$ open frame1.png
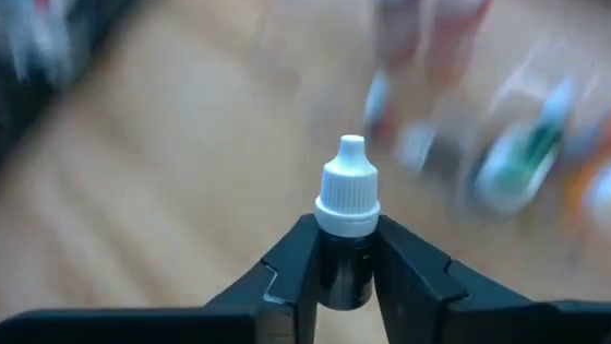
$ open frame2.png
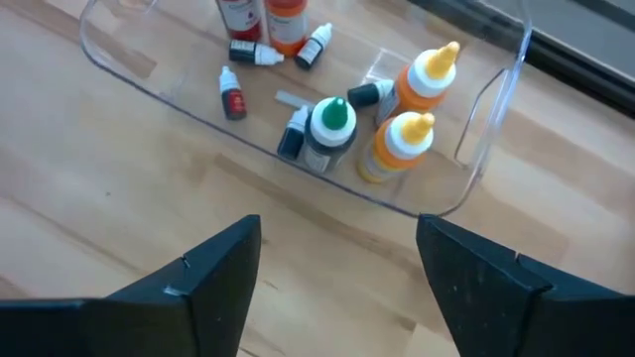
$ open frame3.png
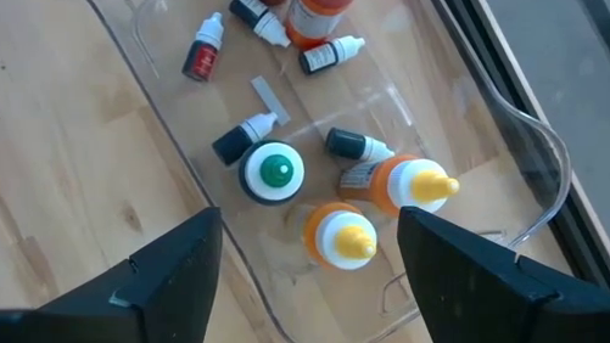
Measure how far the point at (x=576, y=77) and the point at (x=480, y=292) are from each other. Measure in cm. 158.7
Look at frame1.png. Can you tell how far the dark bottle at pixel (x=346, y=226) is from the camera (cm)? 9.1
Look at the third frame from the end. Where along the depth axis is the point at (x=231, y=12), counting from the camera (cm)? 34.5
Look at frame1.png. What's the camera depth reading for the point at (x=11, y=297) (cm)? 34.2
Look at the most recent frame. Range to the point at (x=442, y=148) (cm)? 30.9
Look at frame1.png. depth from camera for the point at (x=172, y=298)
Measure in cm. 30.2
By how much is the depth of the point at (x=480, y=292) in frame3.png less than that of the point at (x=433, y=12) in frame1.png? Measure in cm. 18.2
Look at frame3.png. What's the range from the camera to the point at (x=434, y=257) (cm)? 9.0
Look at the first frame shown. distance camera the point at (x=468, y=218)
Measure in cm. 25.6
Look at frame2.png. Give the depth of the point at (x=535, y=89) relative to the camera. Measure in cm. 31.6
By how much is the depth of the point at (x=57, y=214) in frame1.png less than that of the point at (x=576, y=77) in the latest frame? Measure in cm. 100.6
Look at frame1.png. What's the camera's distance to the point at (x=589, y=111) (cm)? 24.9
